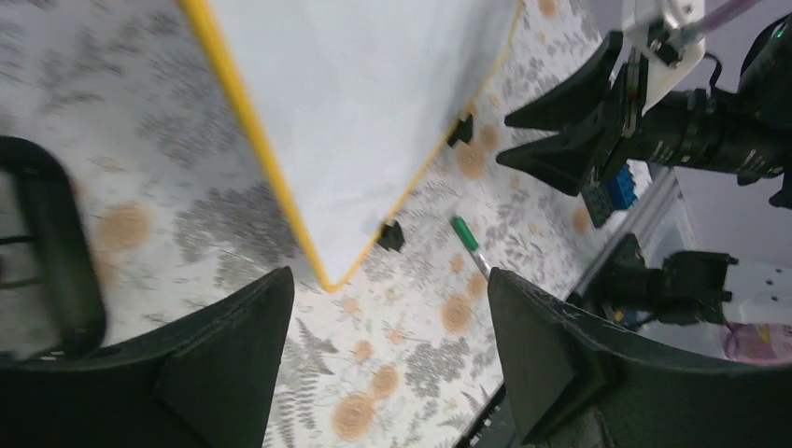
[request] Should you shift left or right to be lined up with the yellow strip at pixel [234, 91]?
[reply] left
[request] Lateral offset direction of the whiteboard at pixel [353, 75] relative to the TCP: left or right?
[reply] left
[request] Sideways distance, fingertips to the marker at pixel [458, 223]?
[reply] right: 2.6 inches
[request] If the gripper moves 3.3 inches in the direction it points, is it still short of the whiteboard at pixel [353, 75], or not? Write 1 for yes and 0 for no.
[reply] 1
[request] the depth at the yellow strip at pixel [234, 91]?
[reply] roughly 5.2 inches
[request] Would moving the gripper 5 inches in its pointing direction leave it still before the marker at pixel [458, 223]? Write 1 for yes and 0 for no.
[reply] 1
